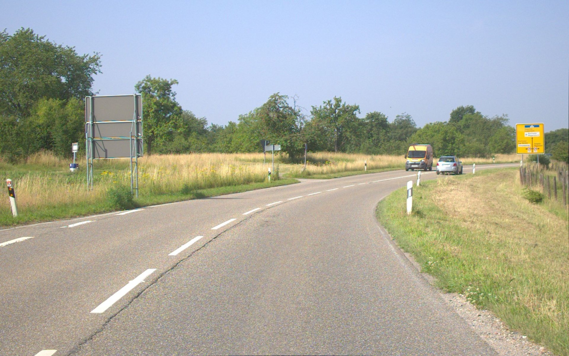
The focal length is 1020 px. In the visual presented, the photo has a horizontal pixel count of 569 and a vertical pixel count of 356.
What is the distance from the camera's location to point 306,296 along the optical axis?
11284 mm

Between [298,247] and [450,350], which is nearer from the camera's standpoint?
[450,350]

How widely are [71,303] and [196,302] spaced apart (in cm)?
131

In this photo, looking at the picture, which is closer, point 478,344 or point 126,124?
point 478,344

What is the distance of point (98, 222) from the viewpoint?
2382cm

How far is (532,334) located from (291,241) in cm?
1048

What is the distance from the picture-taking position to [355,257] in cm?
1575

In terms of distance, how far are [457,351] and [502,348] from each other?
18.1 inches

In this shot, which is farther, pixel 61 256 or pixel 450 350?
pixel 61 256

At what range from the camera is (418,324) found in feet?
31.2

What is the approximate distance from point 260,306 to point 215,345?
2247 mm

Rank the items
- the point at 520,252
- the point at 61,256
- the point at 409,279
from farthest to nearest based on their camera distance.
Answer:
the point at 520,252 → the point at 61,256 → the point at 409,279

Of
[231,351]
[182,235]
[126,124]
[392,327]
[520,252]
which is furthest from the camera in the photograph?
[126,124]

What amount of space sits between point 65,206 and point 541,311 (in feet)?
75.0

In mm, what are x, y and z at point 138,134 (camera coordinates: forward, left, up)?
(38745, 5488, 1498)

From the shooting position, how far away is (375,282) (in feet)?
41.6

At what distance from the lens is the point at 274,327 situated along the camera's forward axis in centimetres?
915

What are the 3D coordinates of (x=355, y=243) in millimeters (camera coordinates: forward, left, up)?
(18400, -1326, -1247)

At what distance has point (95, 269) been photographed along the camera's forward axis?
13.9m

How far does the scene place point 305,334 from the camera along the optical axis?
8809 millimetres

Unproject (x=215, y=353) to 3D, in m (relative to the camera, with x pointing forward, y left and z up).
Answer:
(8.03, 0.53, -1.40)

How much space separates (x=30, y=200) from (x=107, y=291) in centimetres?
1875

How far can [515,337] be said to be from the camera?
340 inches
